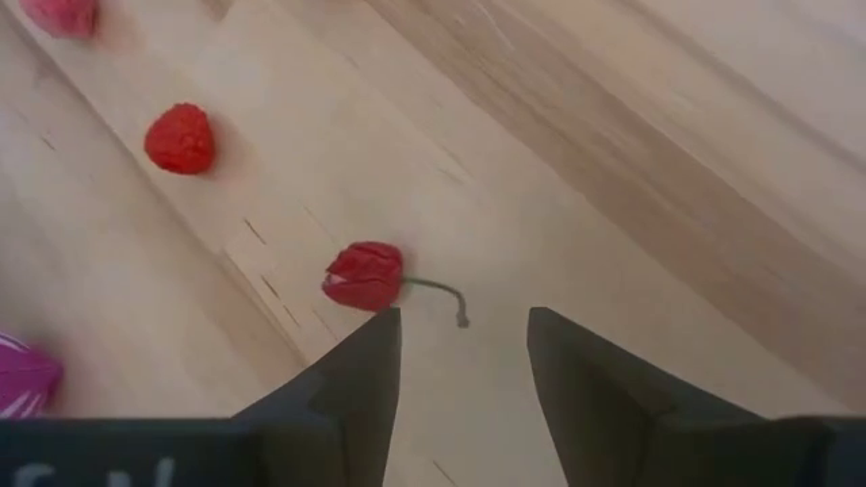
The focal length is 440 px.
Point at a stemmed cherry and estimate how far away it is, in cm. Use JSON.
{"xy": [366, 275], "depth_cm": 14.3}
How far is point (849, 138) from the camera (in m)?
0.116
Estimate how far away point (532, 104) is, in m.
0.142
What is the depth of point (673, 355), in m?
0.128
